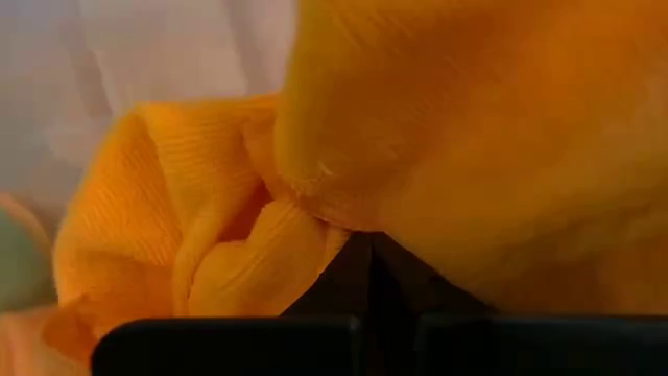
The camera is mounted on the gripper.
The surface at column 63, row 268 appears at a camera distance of 11.2 cm.
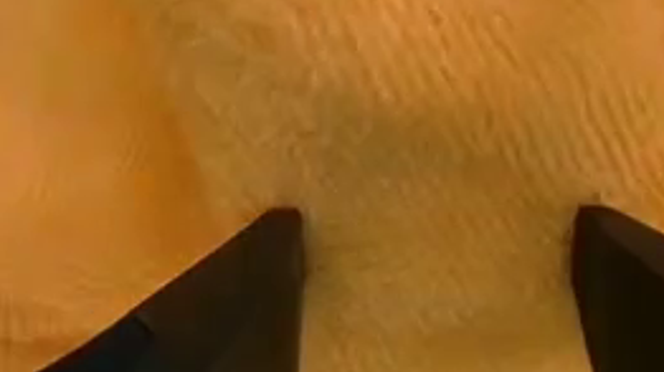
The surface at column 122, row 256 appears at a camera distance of 11.9 cm.
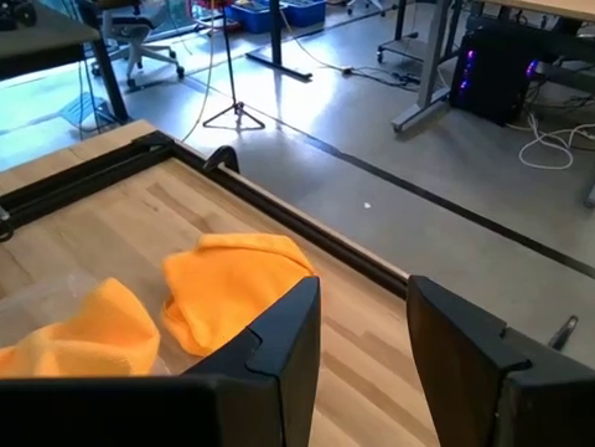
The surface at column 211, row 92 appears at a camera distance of 317.3 cm.
